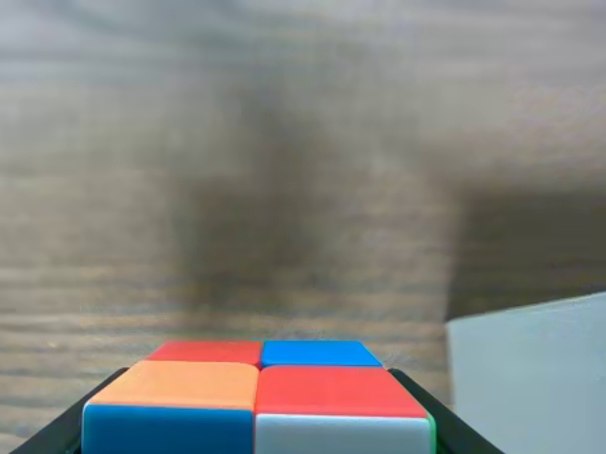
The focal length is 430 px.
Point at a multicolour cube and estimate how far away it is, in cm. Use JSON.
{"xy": [201, 417], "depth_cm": 6.2}
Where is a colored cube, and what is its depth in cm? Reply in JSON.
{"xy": [344, 424], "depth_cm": 6.0}
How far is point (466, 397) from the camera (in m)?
0.176
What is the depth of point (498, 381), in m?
0.156
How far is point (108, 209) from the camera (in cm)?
21.1
